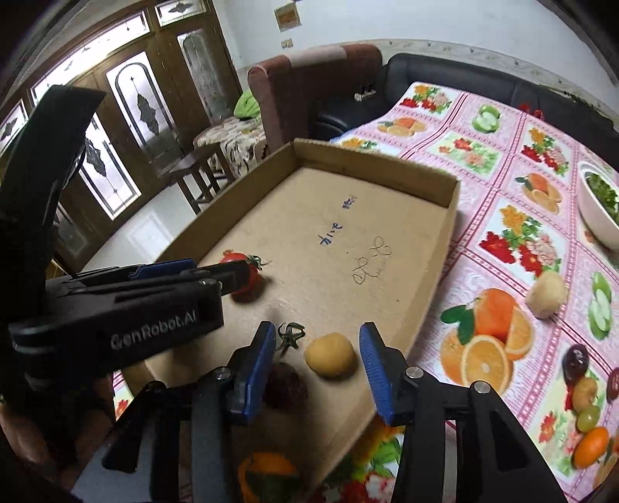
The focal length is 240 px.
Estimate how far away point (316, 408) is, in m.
0.127
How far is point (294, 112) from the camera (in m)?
1.085
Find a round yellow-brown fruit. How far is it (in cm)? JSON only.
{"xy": [330, 355], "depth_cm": 12.9}
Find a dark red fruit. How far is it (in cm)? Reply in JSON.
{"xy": [286, 385], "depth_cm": 12.3}
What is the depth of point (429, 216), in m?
0.207
